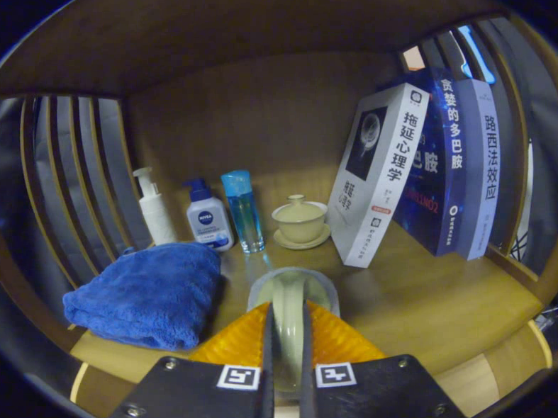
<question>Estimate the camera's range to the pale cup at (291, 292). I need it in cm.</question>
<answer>13.5 centimetres</answer>
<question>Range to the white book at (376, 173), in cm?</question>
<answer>23.6 centimetres</answer>
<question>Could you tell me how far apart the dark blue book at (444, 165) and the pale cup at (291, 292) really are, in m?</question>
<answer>0.223 metres</answer>
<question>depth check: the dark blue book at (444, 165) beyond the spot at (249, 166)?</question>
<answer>nope</answer>
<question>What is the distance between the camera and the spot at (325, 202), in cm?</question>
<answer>40.7 centimetres</answer>
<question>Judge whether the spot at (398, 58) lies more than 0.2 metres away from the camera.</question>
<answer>yep</answer>
